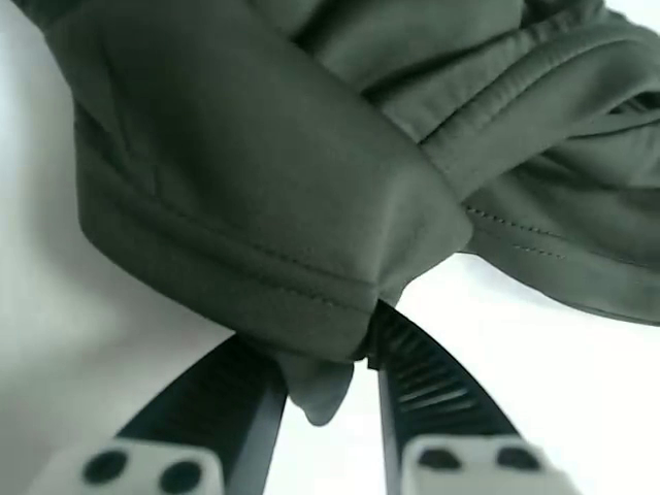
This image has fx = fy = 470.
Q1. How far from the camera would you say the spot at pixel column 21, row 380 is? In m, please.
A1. 0.118 meters

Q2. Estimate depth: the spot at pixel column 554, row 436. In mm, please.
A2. 163 millimeters

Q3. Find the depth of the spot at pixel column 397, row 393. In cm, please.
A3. 9.3 centimeters

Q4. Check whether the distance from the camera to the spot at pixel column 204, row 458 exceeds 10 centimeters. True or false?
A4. false

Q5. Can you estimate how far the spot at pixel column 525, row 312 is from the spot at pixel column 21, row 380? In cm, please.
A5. 15.3 centimeters

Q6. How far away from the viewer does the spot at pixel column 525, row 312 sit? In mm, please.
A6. 163 millimeters

